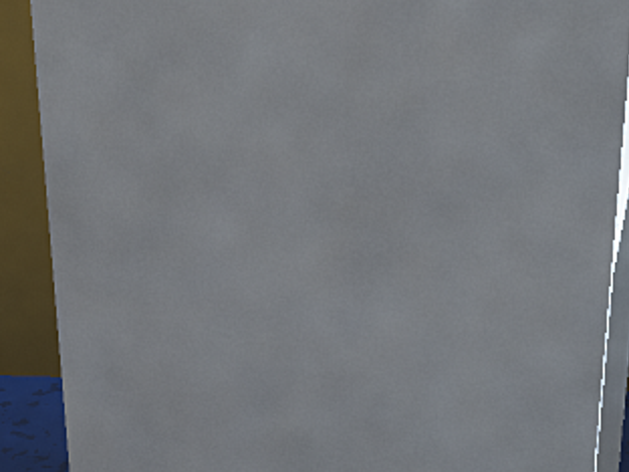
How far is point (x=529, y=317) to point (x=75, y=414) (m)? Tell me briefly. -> I get 0.143 m.
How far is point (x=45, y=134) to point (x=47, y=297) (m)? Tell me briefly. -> I get 0.567 m.
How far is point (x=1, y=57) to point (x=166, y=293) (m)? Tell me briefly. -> I get 0.530 m.
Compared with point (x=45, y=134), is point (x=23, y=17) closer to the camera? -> Nope
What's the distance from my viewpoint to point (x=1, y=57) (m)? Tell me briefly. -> 0.902 m or so.
